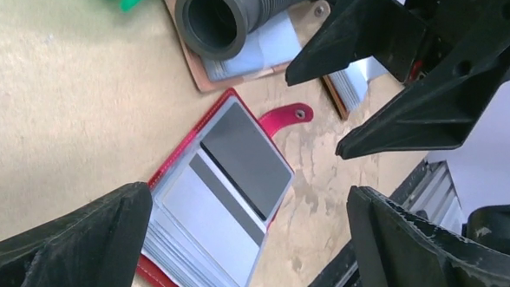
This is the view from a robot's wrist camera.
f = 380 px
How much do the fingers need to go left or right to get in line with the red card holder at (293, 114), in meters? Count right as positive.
0.034
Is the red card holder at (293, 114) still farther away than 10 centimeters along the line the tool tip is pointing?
Yes
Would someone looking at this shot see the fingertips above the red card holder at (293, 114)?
No
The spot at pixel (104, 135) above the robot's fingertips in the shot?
Yes
